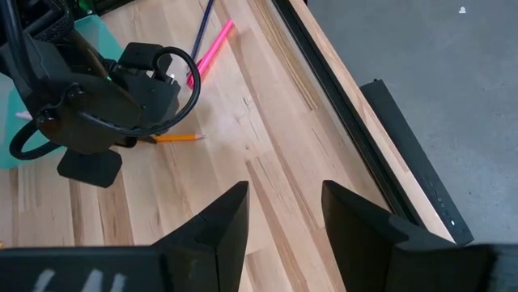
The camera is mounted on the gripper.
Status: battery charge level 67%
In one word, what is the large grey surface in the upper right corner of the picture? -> Floor
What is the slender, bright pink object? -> It appears to be a pink pen or a similar writing instrument.
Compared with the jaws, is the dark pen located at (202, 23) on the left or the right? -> Left.
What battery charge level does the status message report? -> The status message reports a battery charge level of 67%.
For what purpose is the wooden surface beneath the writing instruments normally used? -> It is normally used as a work surface on which objects are placed.
